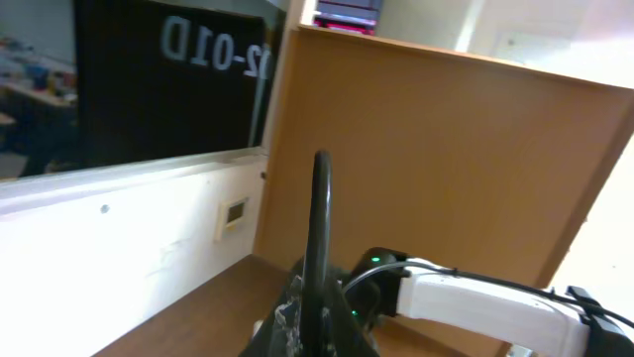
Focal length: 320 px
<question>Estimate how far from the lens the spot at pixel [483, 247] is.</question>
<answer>about 85.8 cm</answer>
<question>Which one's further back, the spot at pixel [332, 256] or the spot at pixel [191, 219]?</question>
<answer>the spot at pixel [332, 256]</answer>
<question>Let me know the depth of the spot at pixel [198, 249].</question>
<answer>about 88.4 cm</answer>
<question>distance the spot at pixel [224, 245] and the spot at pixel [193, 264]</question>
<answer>about 13.0 cm</answer>
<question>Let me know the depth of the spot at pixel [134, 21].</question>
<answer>about 57.5 cm</answer>
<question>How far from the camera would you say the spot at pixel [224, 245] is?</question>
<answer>about 100.2 cm</answer>
